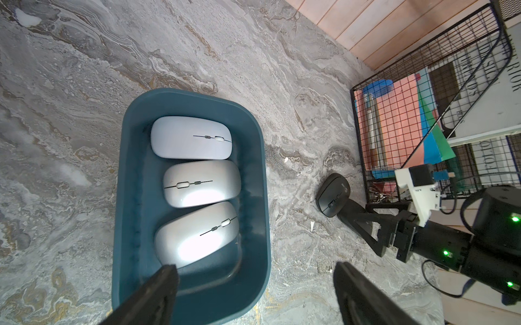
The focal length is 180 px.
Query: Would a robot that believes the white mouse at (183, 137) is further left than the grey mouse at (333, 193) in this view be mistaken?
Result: no
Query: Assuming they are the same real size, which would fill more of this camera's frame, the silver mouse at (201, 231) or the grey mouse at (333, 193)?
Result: the silver mouse
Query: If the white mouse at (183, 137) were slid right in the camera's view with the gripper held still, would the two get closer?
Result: yes
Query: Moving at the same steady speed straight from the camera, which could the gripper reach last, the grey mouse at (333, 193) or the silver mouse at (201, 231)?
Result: the grey mouse
